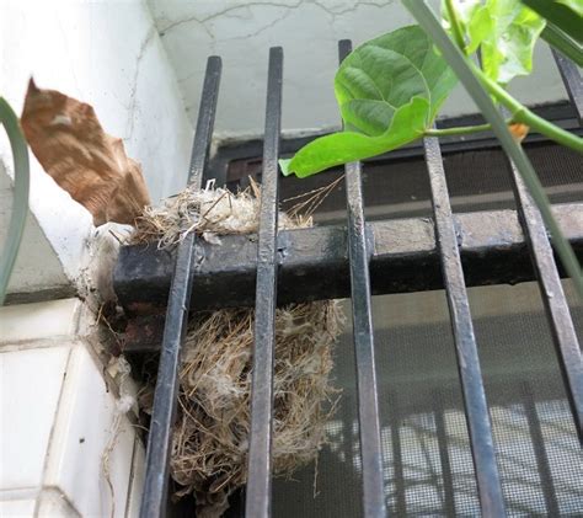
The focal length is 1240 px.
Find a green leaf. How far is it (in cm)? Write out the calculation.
Pixel: (380, 100)
Opposite edges: (299, 176), (433, 48)
Apparent span = √((433 - 299)² + (176 - 48)²) = 185 px
Real span ≈ 9.7 cm
Distance = focal length × real span / apparent span = 1240 × 9.7 / 185 = 65.0 cm
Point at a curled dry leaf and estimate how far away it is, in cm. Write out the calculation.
Pixel: (83, 156)
Opposite edges: (27, 91), (137, 217)
Apparent span = √((137 - 27)² + (217 - 91)²) = 167 px
Real span ≈ 9.6 cm
Distance = focal length × real span / apparent span = 1240 × 9.6 / 167 = 71.3 cm
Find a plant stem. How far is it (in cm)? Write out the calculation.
Pixel: (460, 129)
Opposite edges: (424, 134), (512, 122)
Apparent span = √((512 - 424)² + (134 - 122)²) = 89 px
Real span ≈ 4.2 cm
Distance = focal length × real span / apparent span = 1240 × 4.2 / 89 = 58.5 cm
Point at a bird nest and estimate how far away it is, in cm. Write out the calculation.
Pixel: (233, 359)
Opposite edges: (220, 514), (228, 192)
Apparent span = √((228 - 220)² + (514 - 192)²) = 322 px
Real span ≈ 19.9 cm
Distance = focal length × real span / apparent span = 1240 × 19.9 / 322 = 76.6 cm
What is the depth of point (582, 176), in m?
0.961
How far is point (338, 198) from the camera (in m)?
1.000
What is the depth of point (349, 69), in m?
0.654
